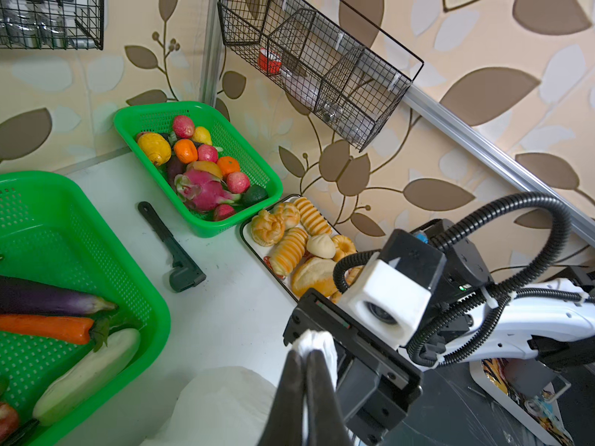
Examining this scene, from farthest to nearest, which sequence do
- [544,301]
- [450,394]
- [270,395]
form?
[450,394] > [544,301] > [270,395]

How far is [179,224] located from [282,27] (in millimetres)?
474

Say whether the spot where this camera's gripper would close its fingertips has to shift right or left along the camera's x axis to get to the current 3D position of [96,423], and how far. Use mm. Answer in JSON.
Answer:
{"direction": "left", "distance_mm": 286}

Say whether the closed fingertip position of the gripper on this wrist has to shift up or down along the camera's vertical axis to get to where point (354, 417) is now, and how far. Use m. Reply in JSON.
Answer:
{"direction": "down", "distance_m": 0.083}

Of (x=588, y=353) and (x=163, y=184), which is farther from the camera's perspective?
(x=163, y=184)

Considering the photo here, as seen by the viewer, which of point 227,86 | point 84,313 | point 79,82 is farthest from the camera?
point 227,86

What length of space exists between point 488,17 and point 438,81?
10.7 centimetres

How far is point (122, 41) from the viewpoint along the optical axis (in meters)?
0.521

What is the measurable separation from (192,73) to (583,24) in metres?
0.809

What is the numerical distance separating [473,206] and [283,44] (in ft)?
1.826

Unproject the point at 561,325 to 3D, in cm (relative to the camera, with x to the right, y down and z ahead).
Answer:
(31.5, 11.4, 28.4)

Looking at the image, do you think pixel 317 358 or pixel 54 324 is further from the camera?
pixel 54 324

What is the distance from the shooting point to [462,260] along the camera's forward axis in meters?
0.189

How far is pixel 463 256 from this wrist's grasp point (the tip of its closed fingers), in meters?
0.165

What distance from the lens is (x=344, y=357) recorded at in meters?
0.163

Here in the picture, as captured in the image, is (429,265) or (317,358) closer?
(317,358)

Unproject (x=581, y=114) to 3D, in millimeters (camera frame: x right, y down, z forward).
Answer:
(477, -170, 398)

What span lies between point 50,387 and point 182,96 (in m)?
0.665

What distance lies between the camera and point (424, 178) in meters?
0.584

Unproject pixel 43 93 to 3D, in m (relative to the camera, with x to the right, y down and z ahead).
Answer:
(-0.461, -0.221, 0.469)

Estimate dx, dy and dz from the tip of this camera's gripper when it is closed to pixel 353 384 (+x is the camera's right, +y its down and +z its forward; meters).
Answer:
(0.032, 0.043, 0.059)

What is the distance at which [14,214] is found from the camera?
1.445 ft

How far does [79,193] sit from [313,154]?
1.705ft

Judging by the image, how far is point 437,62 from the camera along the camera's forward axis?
0.465 m

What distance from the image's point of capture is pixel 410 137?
558mm

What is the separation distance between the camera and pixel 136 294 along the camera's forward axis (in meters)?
0.412

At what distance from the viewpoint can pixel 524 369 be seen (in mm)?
629
